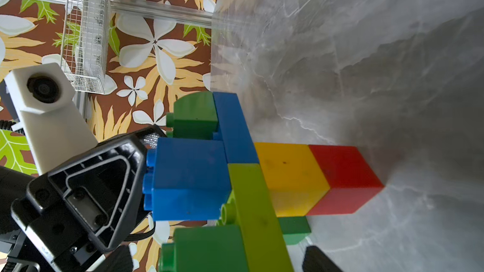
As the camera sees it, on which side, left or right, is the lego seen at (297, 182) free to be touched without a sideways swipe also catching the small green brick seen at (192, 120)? right
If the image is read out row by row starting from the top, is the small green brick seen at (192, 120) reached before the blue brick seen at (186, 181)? yes
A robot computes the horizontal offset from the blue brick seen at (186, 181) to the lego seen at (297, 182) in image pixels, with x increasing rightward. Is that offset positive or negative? positive
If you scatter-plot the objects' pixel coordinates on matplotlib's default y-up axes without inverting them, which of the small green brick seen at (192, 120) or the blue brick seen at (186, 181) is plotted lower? the small green brick
